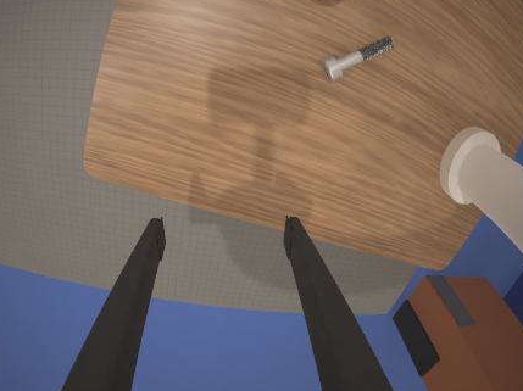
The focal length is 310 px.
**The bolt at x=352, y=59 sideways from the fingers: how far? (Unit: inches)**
Roughly 4.1in to the right.

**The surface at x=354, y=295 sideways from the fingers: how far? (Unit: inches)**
Roughly 6.8in to the right.

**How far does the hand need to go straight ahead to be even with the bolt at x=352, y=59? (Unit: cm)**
Something like 10.7cm.

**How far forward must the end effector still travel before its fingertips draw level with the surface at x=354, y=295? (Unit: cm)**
Still 12.4cm.

